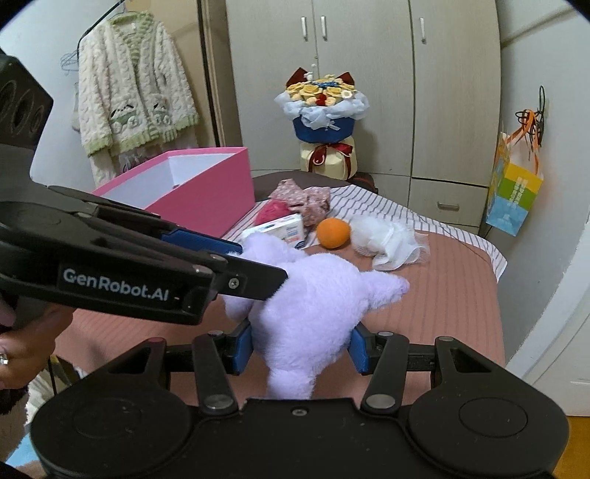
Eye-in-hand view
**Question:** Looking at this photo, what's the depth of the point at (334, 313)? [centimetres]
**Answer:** 12.4 centimetres.

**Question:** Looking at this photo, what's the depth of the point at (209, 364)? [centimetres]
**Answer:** 7.5 centimetres.

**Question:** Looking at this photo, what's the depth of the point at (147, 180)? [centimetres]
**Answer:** 46.3 centimetres.

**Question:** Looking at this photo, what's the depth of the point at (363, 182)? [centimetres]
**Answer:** 90.7 centimetres.

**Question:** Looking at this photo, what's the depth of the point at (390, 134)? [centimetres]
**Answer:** 91.1 centimetres.

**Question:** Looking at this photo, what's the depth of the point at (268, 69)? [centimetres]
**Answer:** 87.4 centimetres.

